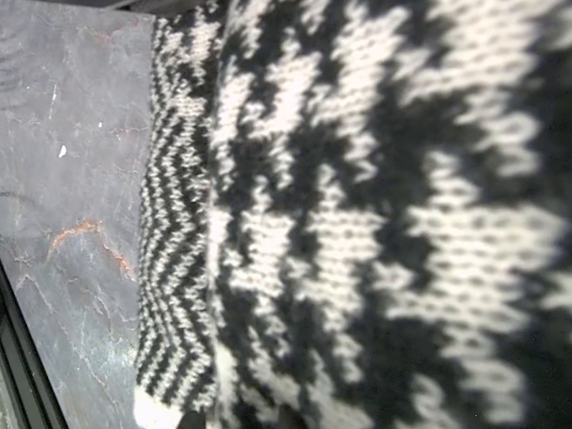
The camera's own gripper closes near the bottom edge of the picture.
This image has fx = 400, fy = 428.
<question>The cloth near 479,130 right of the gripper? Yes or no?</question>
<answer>Yes</answer>
